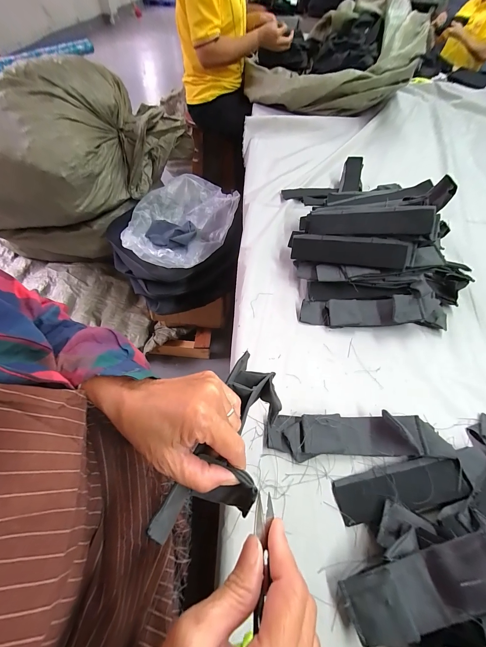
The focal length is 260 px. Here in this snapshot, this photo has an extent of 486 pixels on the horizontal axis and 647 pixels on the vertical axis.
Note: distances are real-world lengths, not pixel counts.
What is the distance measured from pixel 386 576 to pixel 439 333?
1.204ft

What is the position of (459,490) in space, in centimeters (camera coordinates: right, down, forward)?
(24.8, 19.2, 29.7)

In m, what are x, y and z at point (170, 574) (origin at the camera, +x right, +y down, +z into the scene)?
(-0.085, 0.295, 0.304)

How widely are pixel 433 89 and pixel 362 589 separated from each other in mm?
2133

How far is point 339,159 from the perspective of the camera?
2.663 ft

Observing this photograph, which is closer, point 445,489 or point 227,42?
point 445,489

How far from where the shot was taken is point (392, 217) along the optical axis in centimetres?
41.8

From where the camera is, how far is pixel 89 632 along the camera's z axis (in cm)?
22.2

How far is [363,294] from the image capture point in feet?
1.488

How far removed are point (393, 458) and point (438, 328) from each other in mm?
251

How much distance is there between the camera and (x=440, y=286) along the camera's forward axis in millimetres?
500

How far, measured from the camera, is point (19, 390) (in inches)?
6.65

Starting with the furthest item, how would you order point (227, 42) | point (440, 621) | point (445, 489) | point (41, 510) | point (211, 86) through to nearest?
point (211, 86) > point (227, 42) > point (445, 489) > point (440, 621) > point (41, 510)

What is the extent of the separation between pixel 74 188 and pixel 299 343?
0.903 meters

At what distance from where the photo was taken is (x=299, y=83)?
0.947 meters

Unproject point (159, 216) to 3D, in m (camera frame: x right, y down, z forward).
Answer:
(-0.306, -0.395, 0.960)

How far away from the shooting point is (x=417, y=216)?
0.401m

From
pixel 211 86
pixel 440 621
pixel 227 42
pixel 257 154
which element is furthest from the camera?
pixel 211 86

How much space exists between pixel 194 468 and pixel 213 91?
1.523 metres

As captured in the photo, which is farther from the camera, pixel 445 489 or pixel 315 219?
pixel 315 219

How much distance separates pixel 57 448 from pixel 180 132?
3.958 feet

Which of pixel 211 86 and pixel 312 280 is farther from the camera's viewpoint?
pixel 211 86

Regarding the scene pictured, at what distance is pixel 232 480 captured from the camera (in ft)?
0.657
